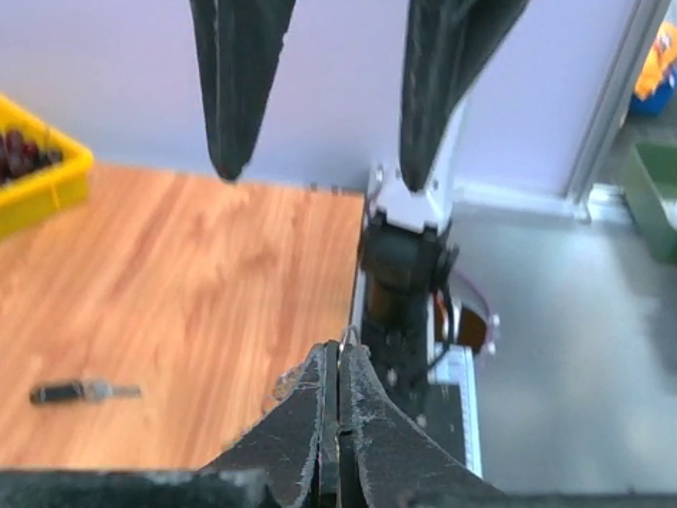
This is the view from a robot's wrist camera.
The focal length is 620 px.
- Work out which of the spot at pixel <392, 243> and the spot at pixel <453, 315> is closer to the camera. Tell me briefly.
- The spot at pixel <392, 243>, I think.
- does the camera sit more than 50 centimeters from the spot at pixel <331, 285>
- yes
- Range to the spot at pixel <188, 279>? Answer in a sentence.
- The depth is 70.0 centimeters.
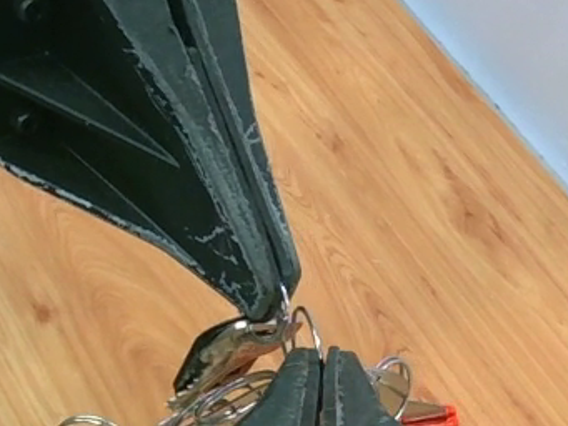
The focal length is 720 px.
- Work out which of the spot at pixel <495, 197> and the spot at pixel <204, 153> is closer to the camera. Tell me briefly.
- The spot at pixel <204, 153>, I think.
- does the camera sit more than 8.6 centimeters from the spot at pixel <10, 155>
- yes
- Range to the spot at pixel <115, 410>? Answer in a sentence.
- The depth is 51.8 centimeters.
